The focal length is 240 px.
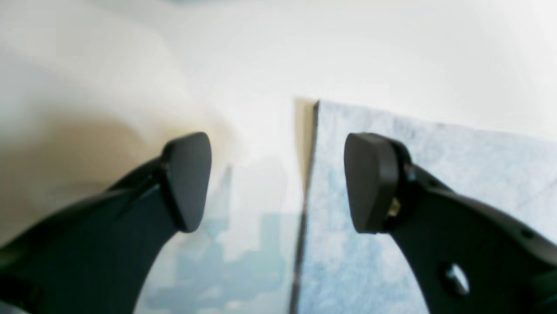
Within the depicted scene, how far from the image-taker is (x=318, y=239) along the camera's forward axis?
0.579 feet

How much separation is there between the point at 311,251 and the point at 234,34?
182mm

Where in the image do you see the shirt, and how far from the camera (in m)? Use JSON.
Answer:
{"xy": [371, 267], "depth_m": 0.177}

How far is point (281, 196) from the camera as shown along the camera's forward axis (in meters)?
0.18

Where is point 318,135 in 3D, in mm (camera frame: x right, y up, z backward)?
(28, 19, -186)

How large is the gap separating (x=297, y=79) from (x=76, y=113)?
17.3 cm

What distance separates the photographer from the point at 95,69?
185 millimetres

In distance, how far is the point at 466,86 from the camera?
19.9 centimetres

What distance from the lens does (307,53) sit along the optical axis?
0.637 feet

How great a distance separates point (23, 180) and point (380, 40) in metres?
0.30

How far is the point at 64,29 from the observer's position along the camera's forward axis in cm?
18.8

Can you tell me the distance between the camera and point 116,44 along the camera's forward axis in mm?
188

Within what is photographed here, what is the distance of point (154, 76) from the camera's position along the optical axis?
0.19 meters

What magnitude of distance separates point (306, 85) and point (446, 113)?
0.389 ft

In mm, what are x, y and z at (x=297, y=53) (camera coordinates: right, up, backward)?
(12, 87, -194)

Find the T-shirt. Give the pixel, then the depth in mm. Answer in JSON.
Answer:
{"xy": [456, 165], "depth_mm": 191}
